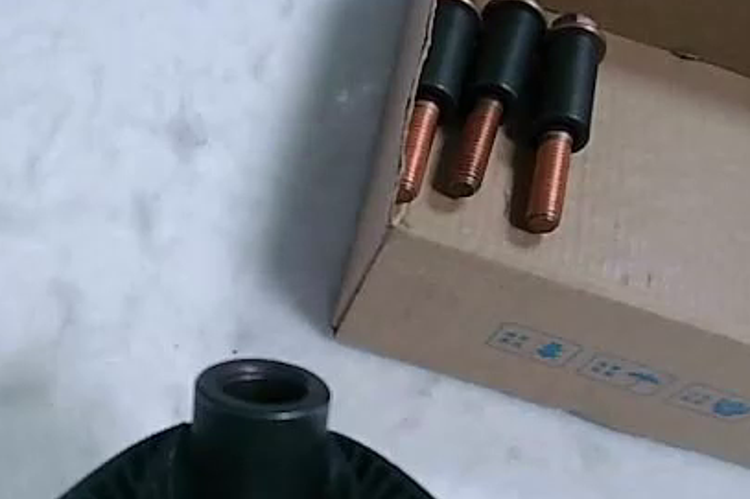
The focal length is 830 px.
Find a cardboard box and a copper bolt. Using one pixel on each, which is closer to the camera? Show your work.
Cardboard box: pixel (747, 192), depth ≈ 25.7 cm
Copper bolt: pixel (553, 153), depth ≈ 23.2 cm
Compare the depths: 23.2 < 25.7
Answer: copper bolt
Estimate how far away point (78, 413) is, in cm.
19.0
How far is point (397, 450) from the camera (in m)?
0.201
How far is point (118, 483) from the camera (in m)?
0.116
